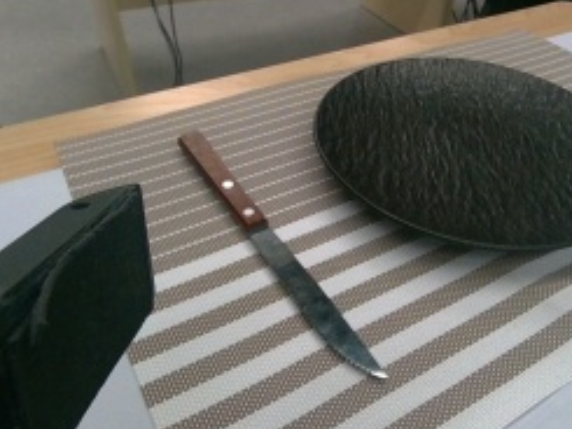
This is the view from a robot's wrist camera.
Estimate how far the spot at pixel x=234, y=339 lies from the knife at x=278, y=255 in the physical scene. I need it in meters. 0.051 metres
